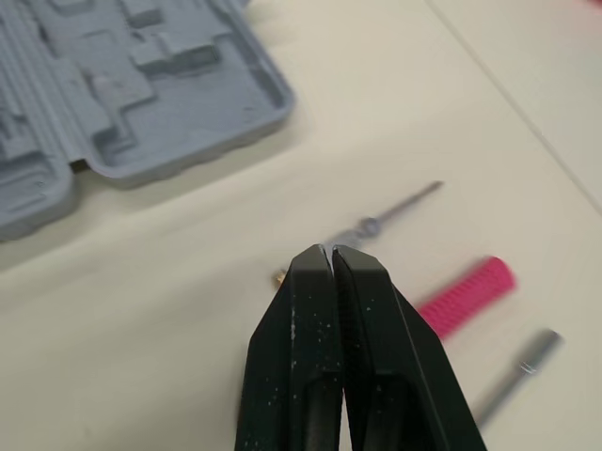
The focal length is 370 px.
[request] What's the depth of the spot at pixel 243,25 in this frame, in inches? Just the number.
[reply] 9.2
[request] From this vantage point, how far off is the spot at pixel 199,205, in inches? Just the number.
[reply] 7.8
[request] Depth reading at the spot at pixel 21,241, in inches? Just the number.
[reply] 6.8
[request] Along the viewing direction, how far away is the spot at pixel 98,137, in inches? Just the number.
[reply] 7.5
